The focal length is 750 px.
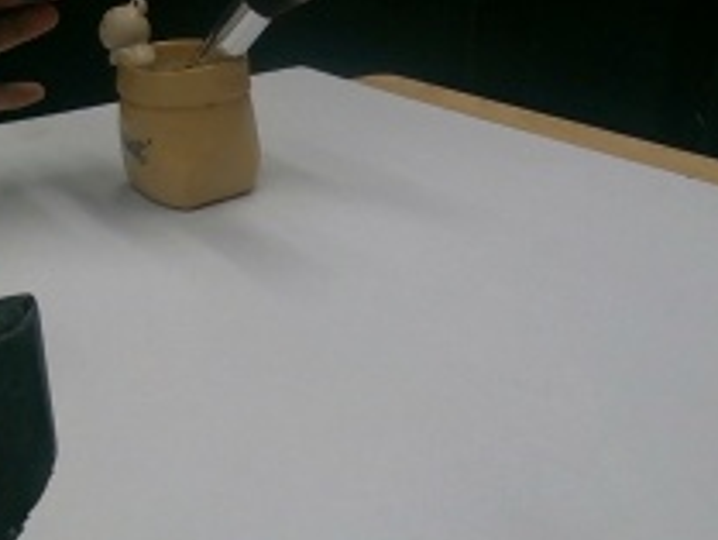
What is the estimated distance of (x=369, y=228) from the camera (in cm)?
38.5

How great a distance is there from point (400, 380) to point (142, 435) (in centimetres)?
9.1

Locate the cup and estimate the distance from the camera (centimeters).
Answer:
[190,135], 39.2 centimeters

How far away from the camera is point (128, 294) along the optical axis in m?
0.329

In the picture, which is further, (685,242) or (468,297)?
(685,242)

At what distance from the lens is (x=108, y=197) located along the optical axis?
0.426 m

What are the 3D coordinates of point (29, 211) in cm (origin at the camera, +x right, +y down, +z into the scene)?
(-18.3, -3.2, 41.0)

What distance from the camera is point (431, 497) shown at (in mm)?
219

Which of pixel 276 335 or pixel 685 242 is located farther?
pixel 685 242

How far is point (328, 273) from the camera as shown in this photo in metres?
0.343

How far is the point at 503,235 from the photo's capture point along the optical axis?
0.378 m

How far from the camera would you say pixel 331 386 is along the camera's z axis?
267 mm

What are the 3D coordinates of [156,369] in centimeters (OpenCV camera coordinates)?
(-7.6, 3.7, 27.8)

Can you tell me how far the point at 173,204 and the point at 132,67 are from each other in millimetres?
75

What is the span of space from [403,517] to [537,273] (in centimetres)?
16.0

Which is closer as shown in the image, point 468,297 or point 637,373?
point 637,373

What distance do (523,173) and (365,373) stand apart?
227 millimetres

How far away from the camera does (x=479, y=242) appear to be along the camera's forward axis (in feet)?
1.214
